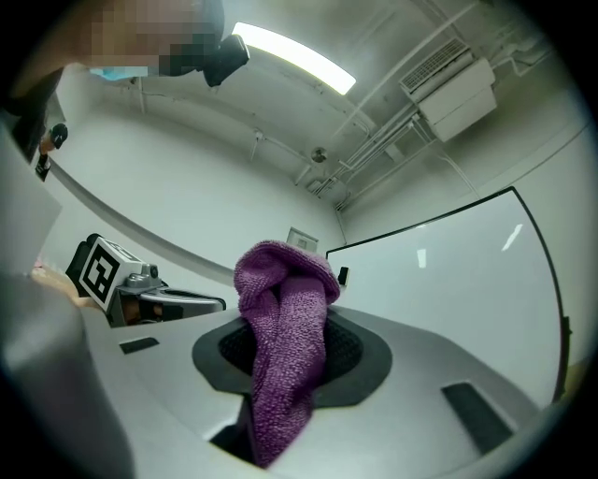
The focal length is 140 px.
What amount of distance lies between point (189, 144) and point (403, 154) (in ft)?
9.825

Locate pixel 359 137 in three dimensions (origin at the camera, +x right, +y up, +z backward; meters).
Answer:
(0.875, 1.304, -1.574)

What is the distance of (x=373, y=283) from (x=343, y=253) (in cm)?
31.5

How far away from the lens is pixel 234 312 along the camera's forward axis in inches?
2.91

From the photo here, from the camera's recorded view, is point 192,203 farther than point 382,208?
No

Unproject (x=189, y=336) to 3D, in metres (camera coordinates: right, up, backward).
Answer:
(-0.045, -0.043, -0.044)

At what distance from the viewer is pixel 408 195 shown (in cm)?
139.3

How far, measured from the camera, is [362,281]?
74.0cm

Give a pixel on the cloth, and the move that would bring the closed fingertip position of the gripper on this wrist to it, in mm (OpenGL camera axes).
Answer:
(285, 327), offset (3, 9, 48)

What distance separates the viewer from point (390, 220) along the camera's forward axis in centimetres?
154.7

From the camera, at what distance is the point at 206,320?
60mm

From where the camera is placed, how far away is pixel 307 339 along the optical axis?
0.055m

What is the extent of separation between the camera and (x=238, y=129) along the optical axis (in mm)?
1655

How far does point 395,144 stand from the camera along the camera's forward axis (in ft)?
4.741

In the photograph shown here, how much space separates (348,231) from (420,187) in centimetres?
116.3

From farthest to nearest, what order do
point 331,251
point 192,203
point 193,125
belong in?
point 193,125 > point 192,203 > point 331,251

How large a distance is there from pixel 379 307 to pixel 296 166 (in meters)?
2.038

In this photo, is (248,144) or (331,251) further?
(248,144)
